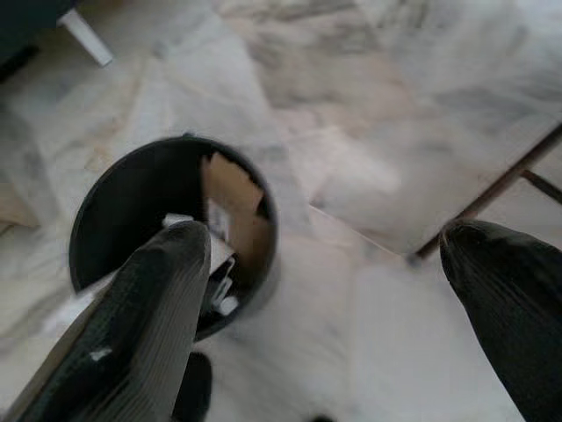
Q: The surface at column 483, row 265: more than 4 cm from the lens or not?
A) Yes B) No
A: A)
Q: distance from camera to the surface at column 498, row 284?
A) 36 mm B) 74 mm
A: B)
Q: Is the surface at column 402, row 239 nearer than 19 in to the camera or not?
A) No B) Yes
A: A)
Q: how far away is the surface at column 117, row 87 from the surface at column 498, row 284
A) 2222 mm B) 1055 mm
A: B)
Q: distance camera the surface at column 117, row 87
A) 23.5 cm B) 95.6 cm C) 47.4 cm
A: B)
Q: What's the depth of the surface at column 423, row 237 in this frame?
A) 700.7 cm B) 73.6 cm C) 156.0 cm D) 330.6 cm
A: B)
